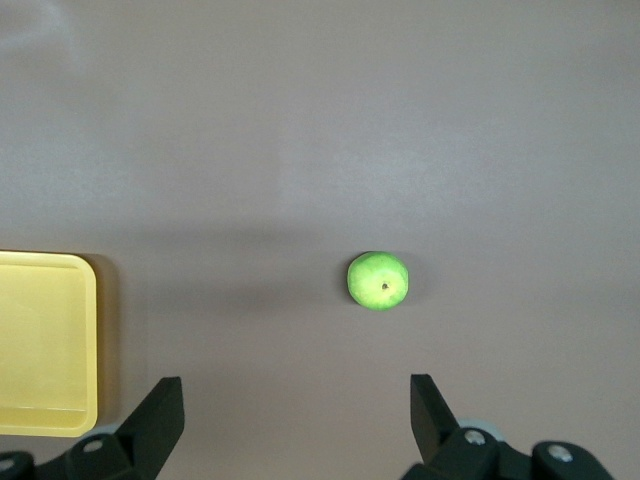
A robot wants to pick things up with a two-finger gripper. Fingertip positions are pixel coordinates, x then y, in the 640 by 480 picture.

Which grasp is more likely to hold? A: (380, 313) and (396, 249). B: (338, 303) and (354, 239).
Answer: A

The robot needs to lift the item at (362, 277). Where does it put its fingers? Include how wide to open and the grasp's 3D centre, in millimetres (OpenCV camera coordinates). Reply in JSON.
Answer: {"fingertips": [[347, 296], [407, 262]], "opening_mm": 90, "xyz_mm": [72, 50, 510]}

